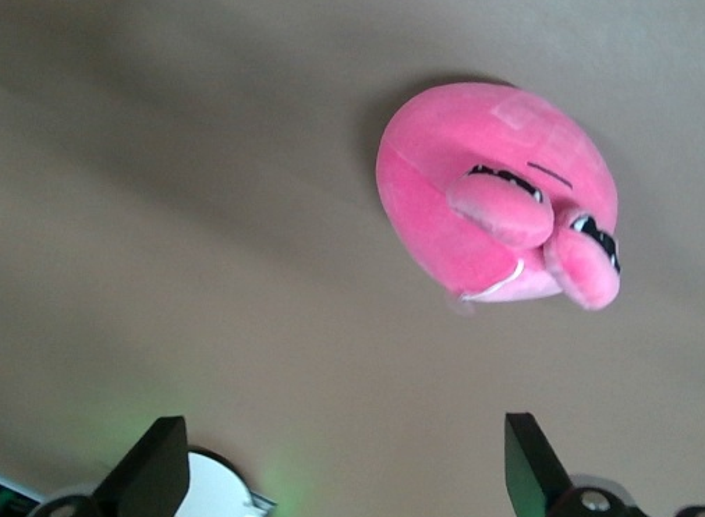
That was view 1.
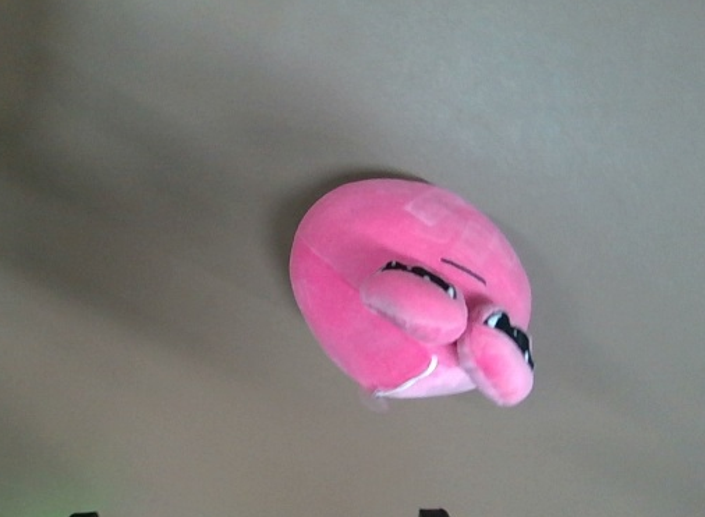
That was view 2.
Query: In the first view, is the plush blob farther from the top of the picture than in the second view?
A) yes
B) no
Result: B
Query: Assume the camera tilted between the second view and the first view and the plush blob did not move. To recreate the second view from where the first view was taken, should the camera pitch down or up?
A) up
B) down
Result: A
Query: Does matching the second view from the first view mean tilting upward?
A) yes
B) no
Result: A
